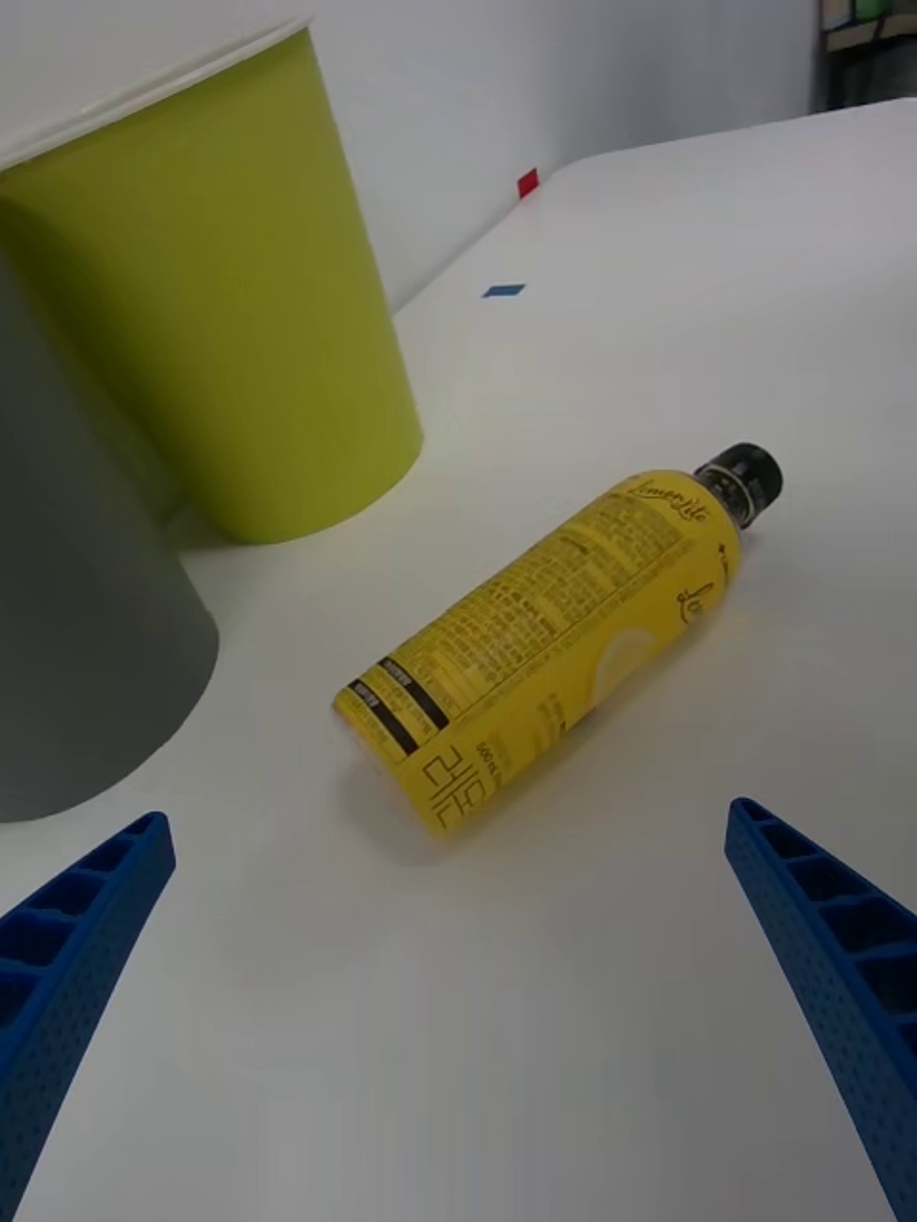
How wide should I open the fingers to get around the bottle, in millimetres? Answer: 61
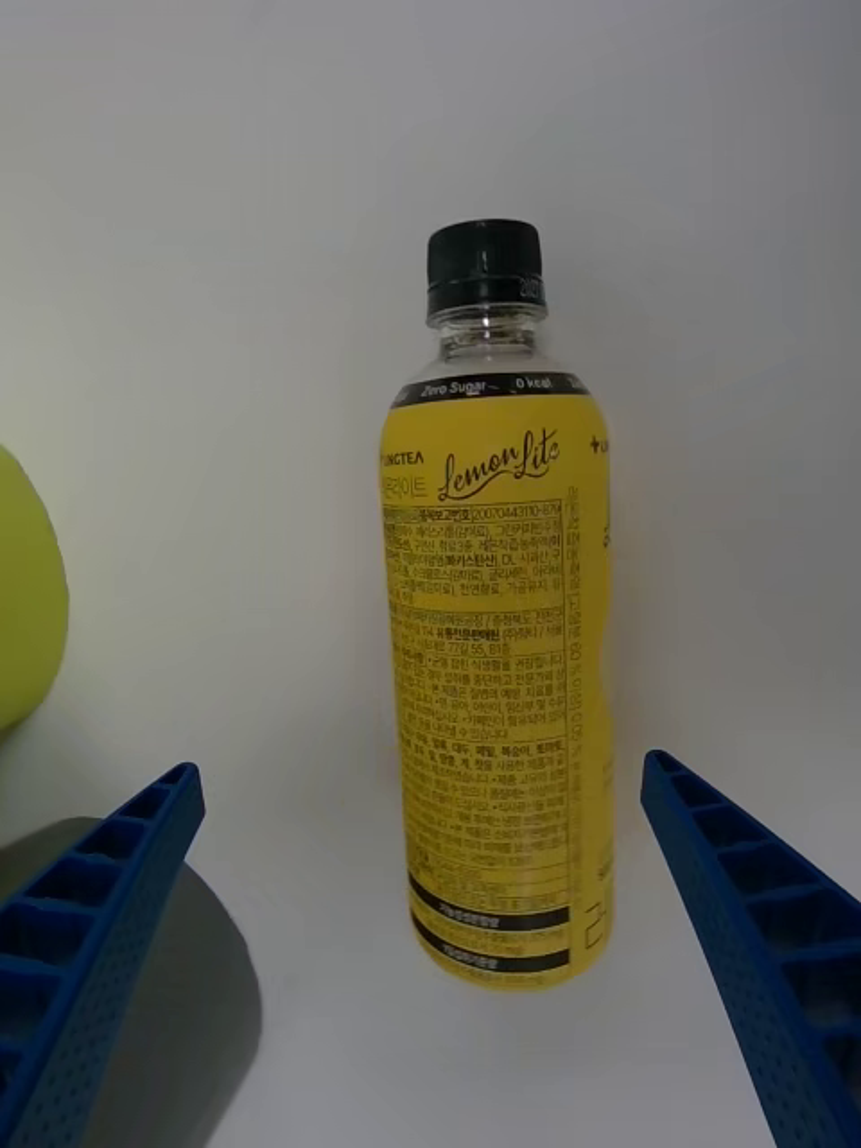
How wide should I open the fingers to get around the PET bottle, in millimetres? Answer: 59
